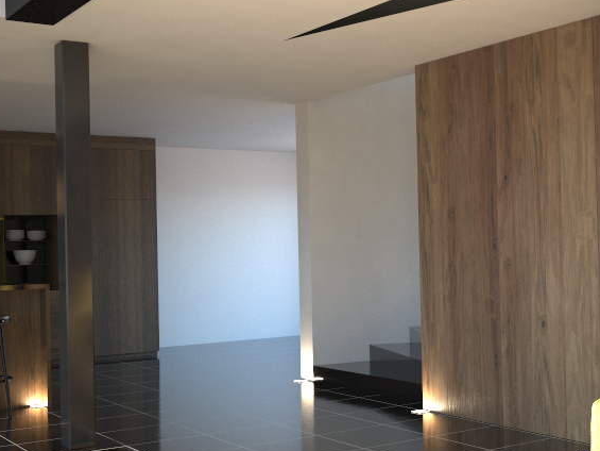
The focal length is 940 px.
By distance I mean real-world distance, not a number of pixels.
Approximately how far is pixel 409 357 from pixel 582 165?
289 cm

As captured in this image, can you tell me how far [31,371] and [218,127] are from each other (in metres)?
3.86

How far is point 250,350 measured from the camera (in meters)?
12.1

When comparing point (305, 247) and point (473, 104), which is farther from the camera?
point (305, 247)

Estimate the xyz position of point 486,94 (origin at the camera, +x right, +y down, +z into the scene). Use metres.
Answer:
(1.33, -0.94, 6.64)

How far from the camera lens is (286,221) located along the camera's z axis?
45.5 ft

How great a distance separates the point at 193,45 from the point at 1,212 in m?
5.24

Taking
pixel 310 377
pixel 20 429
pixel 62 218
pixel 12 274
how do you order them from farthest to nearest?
1. pixel 12 274
2. pixel 310 377
3. pixel 20 429
4. pixel 62 218

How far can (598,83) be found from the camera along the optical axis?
575 cm

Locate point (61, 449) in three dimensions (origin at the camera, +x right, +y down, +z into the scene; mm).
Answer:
(-1563, 1470, 6338)

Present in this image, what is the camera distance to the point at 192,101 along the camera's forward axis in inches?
356

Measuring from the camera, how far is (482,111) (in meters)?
6.68

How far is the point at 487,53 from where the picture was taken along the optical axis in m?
6.62

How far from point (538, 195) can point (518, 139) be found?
1.40ft

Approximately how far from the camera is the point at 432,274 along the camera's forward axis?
23.5 feet

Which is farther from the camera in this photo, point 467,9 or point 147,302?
point 147,302

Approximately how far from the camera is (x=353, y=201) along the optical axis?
9.29m

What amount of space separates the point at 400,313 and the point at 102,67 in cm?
384

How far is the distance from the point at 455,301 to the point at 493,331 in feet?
1.50

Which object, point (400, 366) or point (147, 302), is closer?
point (400, 366)

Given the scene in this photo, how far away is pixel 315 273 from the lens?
29.9 ft

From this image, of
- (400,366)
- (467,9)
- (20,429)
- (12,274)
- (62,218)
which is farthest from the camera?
(12,274)

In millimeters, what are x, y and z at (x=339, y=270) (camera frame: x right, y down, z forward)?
(387, 442, 9215)
